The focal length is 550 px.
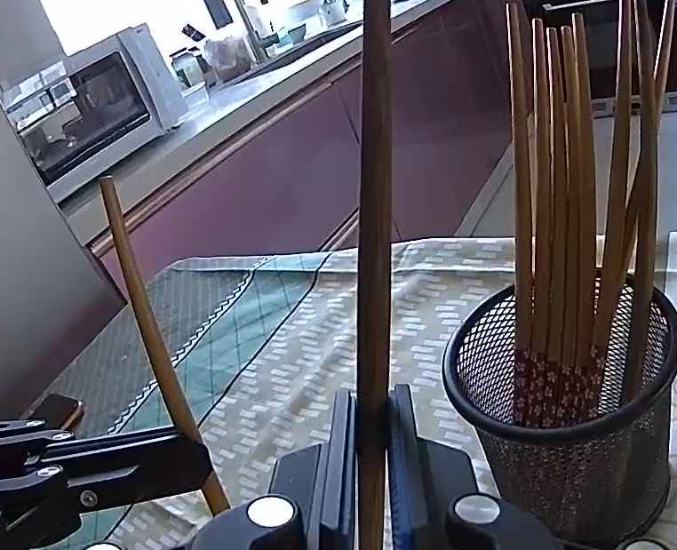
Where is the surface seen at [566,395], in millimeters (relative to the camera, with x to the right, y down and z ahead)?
(92, 49, 203)

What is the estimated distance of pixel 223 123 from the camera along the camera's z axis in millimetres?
1005

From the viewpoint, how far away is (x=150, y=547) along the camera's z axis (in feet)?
0.988

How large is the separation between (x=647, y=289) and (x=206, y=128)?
3.007ft

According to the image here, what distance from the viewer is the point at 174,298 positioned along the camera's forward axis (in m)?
0.589

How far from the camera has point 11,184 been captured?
2.025 ft

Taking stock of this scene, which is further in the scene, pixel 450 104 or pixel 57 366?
pixel 450 104

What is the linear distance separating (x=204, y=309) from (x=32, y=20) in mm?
1185

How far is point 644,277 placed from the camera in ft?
0.586

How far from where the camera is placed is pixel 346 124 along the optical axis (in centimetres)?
130.4

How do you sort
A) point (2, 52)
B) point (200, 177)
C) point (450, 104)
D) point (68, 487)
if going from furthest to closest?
point (450, 104) → point (2, 52) → point (200, 177) → point (68, 487)

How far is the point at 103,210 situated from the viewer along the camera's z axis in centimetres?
84.4

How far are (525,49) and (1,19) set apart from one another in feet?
4.716

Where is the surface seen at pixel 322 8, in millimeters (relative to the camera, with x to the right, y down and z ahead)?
(-74, -1056, 1984)

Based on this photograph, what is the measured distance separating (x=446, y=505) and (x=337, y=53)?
132.4cm

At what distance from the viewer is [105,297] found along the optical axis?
28.96 inches

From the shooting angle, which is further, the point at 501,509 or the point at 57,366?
the point at 57,366

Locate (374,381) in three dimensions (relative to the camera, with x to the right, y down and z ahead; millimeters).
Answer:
(7, 22, 113)

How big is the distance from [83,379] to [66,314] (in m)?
0.204

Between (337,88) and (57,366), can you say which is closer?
(57,366)

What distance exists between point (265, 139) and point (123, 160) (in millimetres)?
310

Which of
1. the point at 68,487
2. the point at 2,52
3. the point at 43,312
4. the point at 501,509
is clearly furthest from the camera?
the point at 2,52

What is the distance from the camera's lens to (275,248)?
1.121 m
